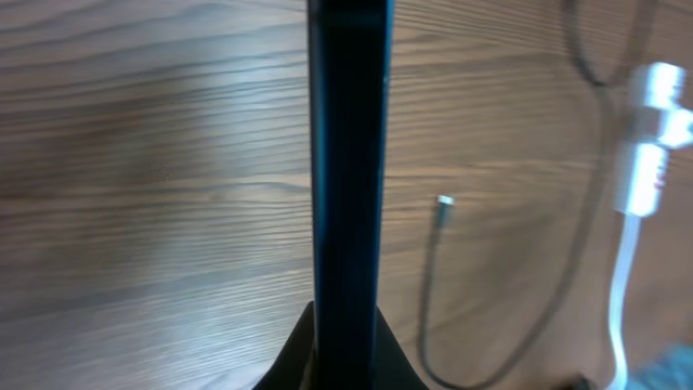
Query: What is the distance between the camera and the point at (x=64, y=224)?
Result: roughly 0.221 metres
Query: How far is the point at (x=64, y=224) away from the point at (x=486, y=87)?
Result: roughly 0.372 metres
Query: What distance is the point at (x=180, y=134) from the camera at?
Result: roughly 0.241 metres
